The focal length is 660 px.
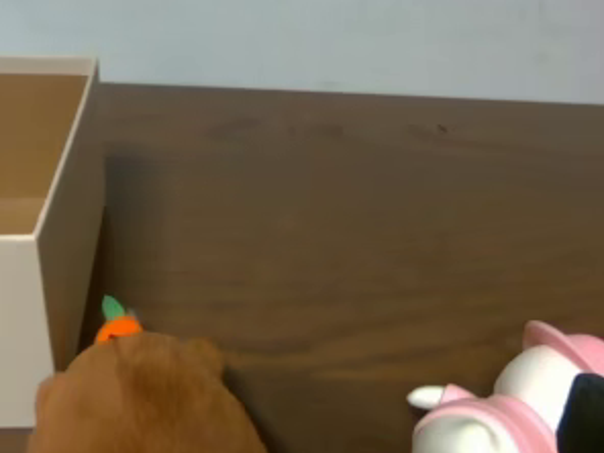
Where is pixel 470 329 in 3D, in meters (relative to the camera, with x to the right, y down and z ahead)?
(0.089, 0.055, 0.371)

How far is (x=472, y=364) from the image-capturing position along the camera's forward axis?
0.350 meters

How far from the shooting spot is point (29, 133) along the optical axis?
391mm

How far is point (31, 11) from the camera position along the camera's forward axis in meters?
0.550

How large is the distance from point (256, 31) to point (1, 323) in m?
0.401

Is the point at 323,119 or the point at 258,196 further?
the point at 323,119

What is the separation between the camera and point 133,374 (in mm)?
224

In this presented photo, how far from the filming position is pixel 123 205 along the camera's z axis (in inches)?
17.03

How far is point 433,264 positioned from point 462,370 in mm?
86

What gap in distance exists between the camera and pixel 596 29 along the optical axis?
0.611 m

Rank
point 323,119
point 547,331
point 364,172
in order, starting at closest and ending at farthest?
point 547,331, point 364,172, point 323,119

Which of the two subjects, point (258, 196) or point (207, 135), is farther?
point (207, 135)

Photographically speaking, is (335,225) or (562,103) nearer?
(335,225)

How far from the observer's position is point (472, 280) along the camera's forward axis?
15.98 inches

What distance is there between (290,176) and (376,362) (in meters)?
0.182

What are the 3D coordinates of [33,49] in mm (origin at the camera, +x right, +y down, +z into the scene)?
(-243, -160, 570)

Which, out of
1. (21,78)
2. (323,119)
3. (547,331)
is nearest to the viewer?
(547,331)

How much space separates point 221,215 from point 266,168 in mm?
73

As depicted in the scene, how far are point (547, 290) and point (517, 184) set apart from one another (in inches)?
4.90

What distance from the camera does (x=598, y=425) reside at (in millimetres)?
91

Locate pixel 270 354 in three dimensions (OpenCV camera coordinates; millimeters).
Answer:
(-17, 64, 340)

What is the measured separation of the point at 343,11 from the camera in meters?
0.579

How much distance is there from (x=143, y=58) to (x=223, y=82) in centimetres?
7.6
